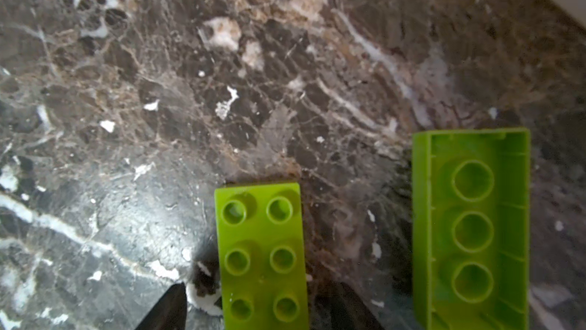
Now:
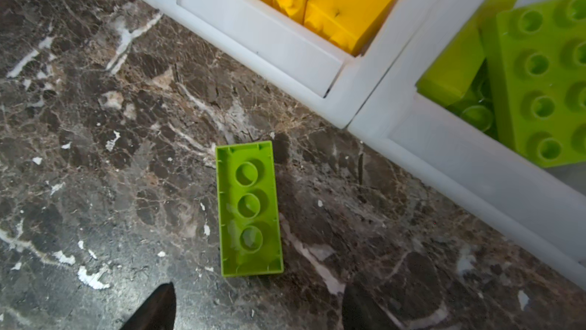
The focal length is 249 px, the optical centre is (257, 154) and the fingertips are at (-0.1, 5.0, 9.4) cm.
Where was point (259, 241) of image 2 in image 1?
[485, 286]
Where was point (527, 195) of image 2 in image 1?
out of view
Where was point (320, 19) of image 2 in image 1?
out of view
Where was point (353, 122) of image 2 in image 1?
out of view
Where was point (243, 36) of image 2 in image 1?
out of view
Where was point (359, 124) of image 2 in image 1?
out of view
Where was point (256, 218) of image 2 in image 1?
[484, 251]
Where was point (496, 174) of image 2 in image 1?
out of view
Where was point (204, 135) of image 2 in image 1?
[378, 105]
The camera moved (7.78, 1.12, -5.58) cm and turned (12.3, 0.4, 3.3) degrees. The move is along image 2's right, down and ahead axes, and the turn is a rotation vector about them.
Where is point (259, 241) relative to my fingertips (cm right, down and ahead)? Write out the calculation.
Match in image 1: (485, 286)
Lens distortion: small
Corrected for the turn = (485, 286) rotated by (-12.3, -0.4, -3.3) degrees = (525, 347)
Shift in x = 525 - 259 = 266 px
Pixels from centre = 525 - 257 = 268 px
Depth = (focal length × move right - pixels from centre × move ahead) / shift = (249 × 7.78 - 268 × (-5.58)) / 266 = (1937.22 - (-1495.44)) / 266 = 3432.66 / 266 = 12.9 cm
Right of the camera ≈ 0.1 cm
Down from the camera ≈ 4.2 cm
From the fingertips = (right, down, depth) - fingertips = (0.1, 4.2, 12.9) - (-0.1, 5.0, 9.4) = (0.2, -0.8, 3.5) cm
If I closed now, would that point be between the fingertips? no
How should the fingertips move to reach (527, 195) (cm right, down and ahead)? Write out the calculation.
Match in image 1: out of view, so can't triangulate
Estimated depth ≈ 9.8 cm
Right of the camera = (x - centre x) × depth / focal length = (527 - 257) × 9.8 / 249 = 10.6 cm
Down from the camera = (y - centre y) × depth / focal length = (195 - 154) × 9.8 / 249 = 1.6 cm
From the fingertips = (right, down, depth) - fingertips = (10.6, 1.6, 9.8) - (-0.1, 5.0, 9.4) = (10.7, -3.4, 0.4) cm
If I closed now, would that point be between the fingertips? no
